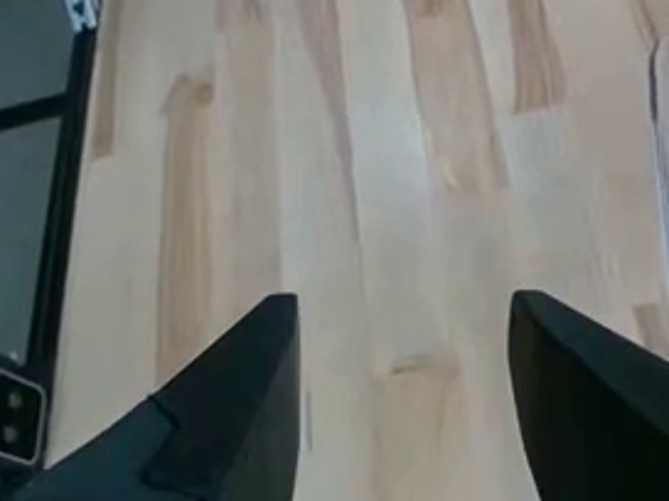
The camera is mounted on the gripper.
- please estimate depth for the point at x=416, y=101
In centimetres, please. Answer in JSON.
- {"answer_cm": 48.3}
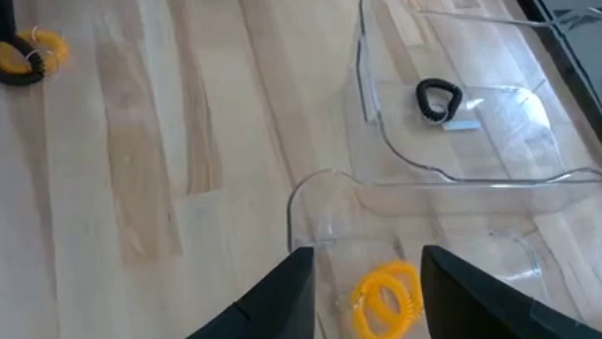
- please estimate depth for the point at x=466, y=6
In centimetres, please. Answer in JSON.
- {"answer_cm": 52.8}
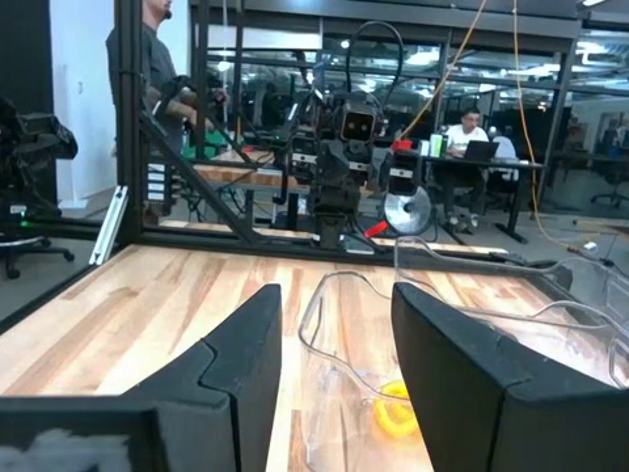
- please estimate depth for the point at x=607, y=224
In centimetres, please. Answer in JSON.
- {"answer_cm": 506.0}
